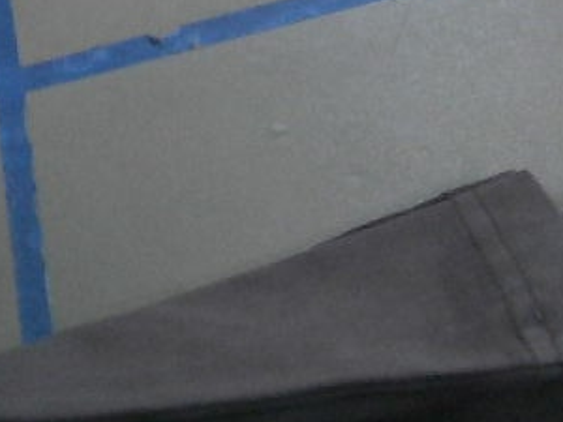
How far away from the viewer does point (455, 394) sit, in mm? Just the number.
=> 225
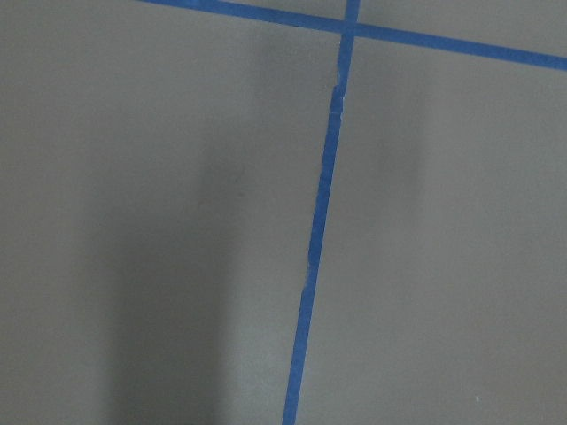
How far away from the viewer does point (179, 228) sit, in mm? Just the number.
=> 317
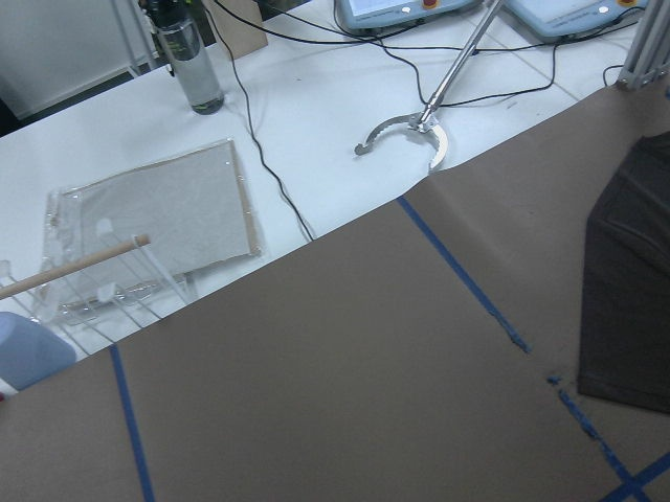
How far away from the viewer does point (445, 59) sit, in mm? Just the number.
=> 953
